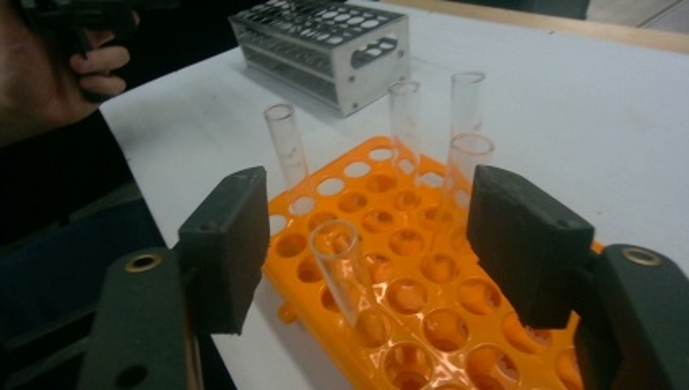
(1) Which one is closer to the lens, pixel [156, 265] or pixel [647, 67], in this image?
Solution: pixel [156, 265]
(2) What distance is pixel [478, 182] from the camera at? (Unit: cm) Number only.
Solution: 9.5
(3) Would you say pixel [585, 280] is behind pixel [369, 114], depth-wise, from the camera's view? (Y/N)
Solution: N.
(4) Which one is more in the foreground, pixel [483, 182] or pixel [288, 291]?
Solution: pixel [483, 182]
